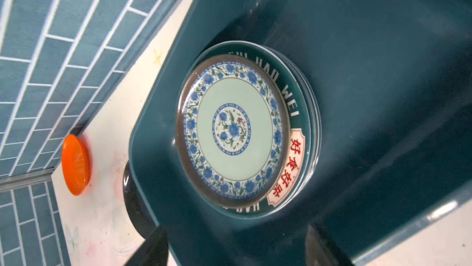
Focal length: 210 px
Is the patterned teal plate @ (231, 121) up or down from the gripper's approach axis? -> It's down in the gripper's frame.
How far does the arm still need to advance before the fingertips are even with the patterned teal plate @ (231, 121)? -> The patterned teal plate @ (231, 121): 14.4 centimeters.
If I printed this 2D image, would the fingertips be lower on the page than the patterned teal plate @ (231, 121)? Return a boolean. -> True.
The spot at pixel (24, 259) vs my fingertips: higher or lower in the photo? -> The spot at pixel (24, 259) is lower in the photo.
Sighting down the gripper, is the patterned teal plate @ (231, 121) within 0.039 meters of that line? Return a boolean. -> True
